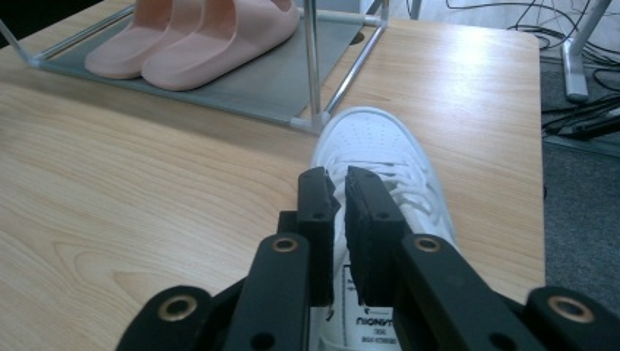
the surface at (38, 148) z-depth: 35.4 centimeters
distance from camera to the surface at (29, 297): 23.8 centimeters
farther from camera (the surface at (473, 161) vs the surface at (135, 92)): the surface at (135, 92)
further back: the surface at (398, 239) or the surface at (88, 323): the surface at (88, 323)
